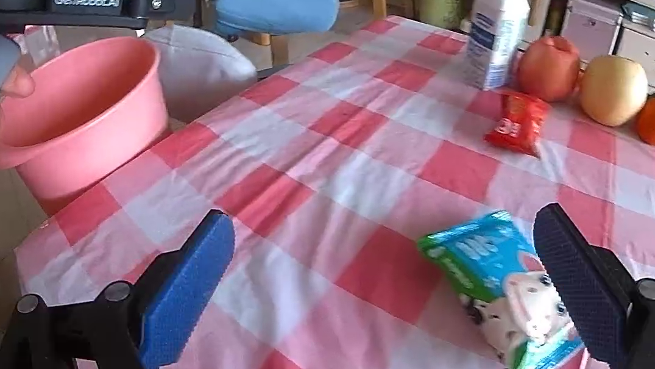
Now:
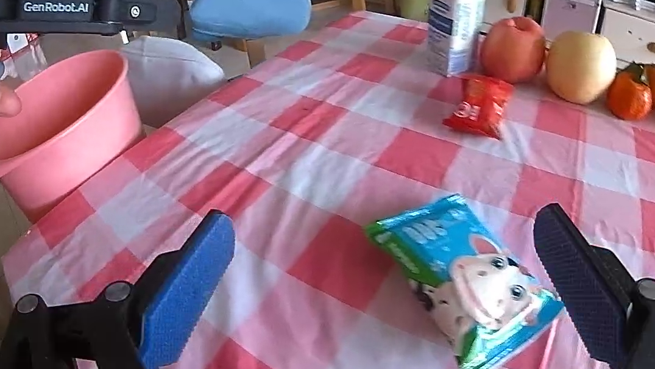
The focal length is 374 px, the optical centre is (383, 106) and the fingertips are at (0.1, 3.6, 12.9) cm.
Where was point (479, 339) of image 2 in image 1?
[528, 353]
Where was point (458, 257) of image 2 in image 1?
[510, 274]
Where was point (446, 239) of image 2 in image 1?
[498, 256]
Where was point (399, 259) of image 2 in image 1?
[453, 274]
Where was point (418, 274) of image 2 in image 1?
[472, 289]
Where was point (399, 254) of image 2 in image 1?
[453, 269]
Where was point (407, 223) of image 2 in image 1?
[459, 238]
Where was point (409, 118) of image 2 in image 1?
[449, 130]
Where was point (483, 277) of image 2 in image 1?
[533, 293]
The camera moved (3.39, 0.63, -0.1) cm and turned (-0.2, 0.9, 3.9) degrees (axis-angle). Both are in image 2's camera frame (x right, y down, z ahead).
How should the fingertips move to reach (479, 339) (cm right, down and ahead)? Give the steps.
Match in image 1: (528, 353)
Lens distortion: too large to triangulate
Depth by eye ≈ 15.3 cm
Right of the camera ≈ 4.7 cm
Down from the camera ≈ 11.4 cm
From the fingertips = (right, down, depth) − fingertips = (4.7, 11.4, 15.3) − (0.1, 3.6, 12.9) = (4.6, 7.8, 2.4) cm
Between the fingers? no
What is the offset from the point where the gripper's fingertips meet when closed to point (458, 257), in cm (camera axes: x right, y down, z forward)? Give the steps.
Match in image 1: (510, 274)
Lens distortion: too large to triangulate
Depth by eye ≈ 18.9 cm
Right of the camera ≈ 4.1 cm
Down from the camera ≈ 8.2 cm
From the fingertips = (right, down, depth) − fingertips = (4.1, 8.2, 18.9) − (0.1, 3.6, 12.9) = (4.0, 4.6, 6.0) cm
Between the fingers? no
